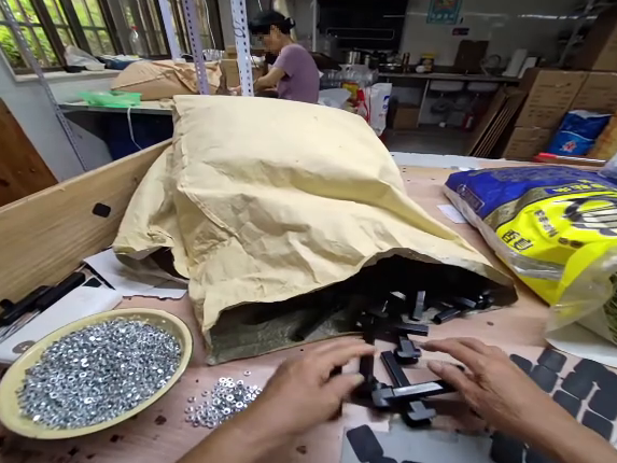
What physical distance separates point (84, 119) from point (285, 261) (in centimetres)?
198.4

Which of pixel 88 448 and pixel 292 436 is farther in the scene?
pixel 88 448

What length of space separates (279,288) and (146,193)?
36.1 centimetres

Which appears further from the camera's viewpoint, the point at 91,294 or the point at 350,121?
the point at 350,121

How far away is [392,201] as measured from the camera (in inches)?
21.96

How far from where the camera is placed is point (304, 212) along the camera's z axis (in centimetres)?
46.5

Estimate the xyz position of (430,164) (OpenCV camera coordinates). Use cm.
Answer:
(39.6, -28.9, 107.7)

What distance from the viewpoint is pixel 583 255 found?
407 millimetres

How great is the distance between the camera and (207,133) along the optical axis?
0.606 meters

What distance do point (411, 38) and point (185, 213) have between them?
3.792 meters

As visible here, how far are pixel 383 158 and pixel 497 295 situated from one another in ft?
1.195

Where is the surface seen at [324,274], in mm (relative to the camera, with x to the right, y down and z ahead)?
(20, 70, 422)

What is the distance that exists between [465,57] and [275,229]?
12.403 feet

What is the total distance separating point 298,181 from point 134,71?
1.802 m

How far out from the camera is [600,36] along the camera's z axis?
1944mm

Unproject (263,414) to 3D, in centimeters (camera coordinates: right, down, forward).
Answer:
(-3.5, 19.3, 27.4)

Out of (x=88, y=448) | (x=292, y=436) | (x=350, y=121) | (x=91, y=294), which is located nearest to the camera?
(x=292, y=436)

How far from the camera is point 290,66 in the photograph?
166.6 cm

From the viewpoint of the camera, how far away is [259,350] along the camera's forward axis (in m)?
0.441

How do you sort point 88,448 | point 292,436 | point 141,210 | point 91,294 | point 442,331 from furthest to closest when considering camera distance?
point 141,210 > point 91,294 > point 442,331 > point 88,448 > point 292,436

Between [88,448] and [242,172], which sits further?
[242,172]

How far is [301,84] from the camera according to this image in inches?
68.38

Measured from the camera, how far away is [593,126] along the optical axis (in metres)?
1.986
